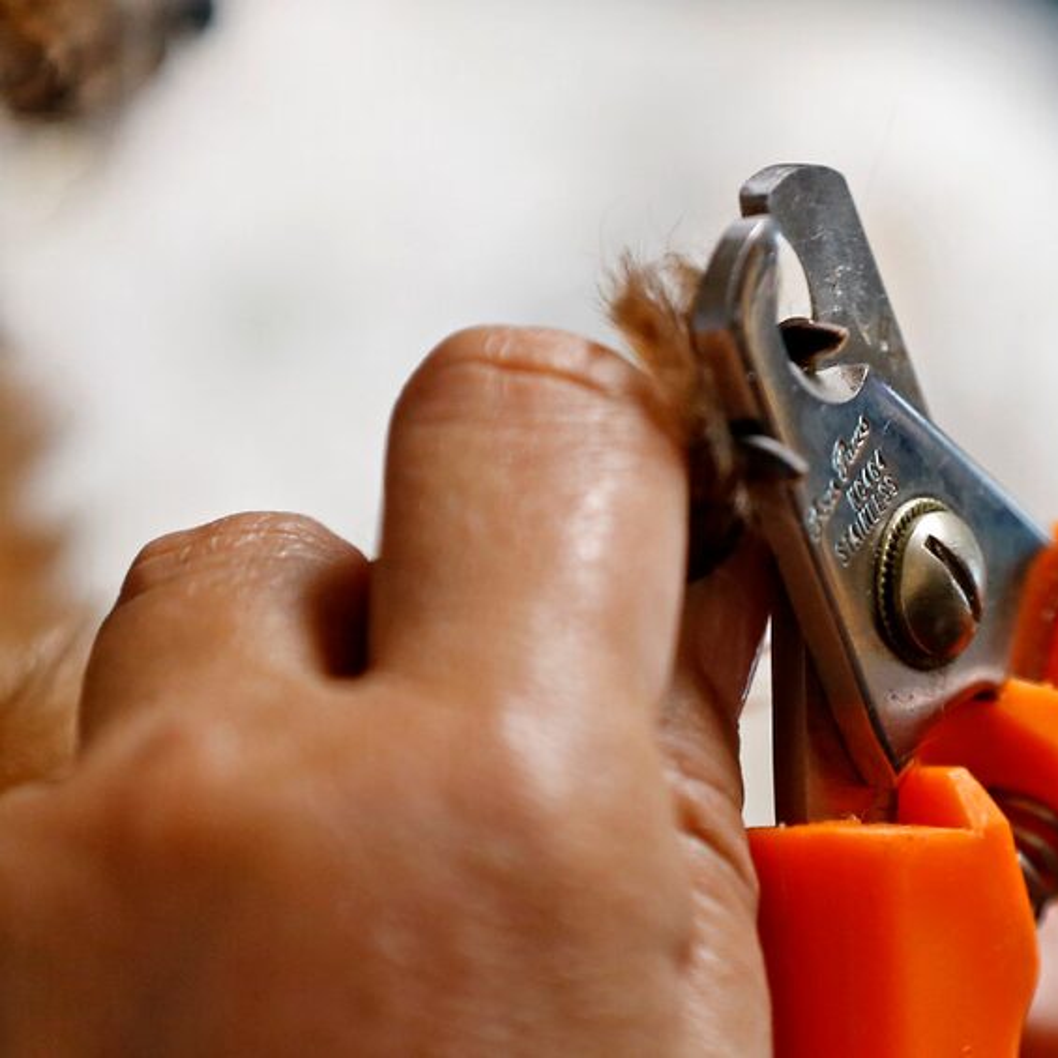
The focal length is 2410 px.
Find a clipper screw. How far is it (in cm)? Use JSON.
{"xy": [929, 585], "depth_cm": 17.1}
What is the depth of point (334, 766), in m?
0.137
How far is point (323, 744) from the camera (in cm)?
13.8
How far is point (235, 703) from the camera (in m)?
0.142
